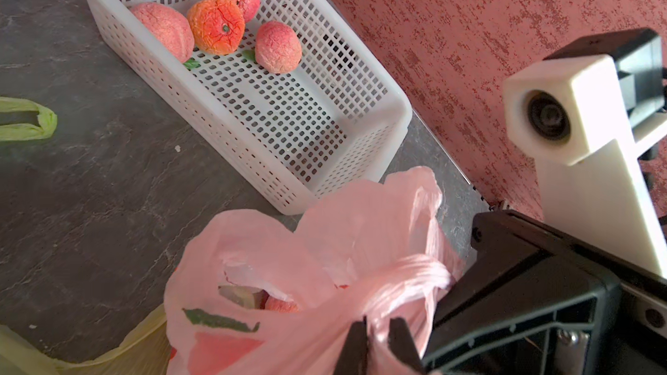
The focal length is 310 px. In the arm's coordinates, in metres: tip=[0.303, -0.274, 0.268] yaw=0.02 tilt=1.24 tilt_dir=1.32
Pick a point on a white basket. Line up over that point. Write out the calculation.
White basket: at (309, 129)
Where the gripper would land: (379, 335)
Offset right in the picture ≈ 0.060 m, after correcting for the viewing angle (in raw pixels, the point is left of the landing spot)
Offset up in the picture ≈ 0.302 m
Picture right, in the arm's axes = (cos(yaw), sin(yaw)) = (cos(0.02), sin(0.02)) = (1.000, 0.020)
Picture up, in the arm's axes = (-sin(yaw), cos(yaw)) = (-0.020, 1.000)
Move = offset right × picture right + offset up × picture up = 0.060 × (1.000, 0.020) + 0.302 × (-0.020, 1.000) = (0.054, 0.303) m
Goal = tip + move = (0.303, -0.274) + (0.054, 0.303) = (0.357, 0.029) m
Length of the move = √(0.054² + 0.303²) = 0.308 m
Already lined up (within 0.02 m)? 0.308 ≥ 0.02, so no
